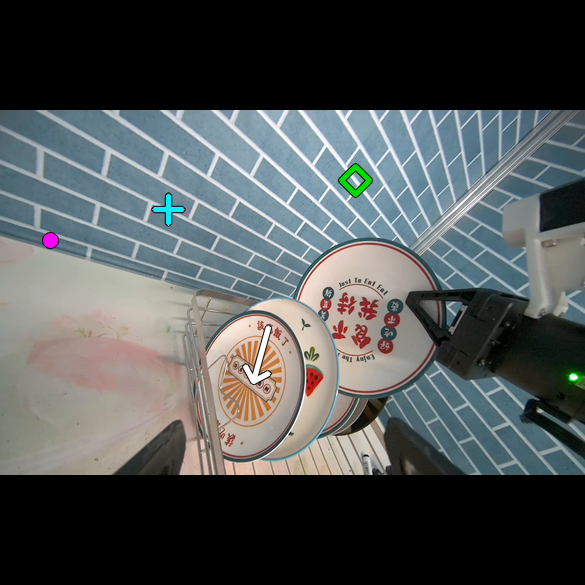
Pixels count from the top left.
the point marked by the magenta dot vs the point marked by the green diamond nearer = point marked by the magenta dot
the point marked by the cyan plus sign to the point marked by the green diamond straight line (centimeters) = 39
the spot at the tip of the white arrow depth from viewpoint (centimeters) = 28
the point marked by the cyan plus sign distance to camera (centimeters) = 37
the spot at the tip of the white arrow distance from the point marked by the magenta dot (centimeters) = 41
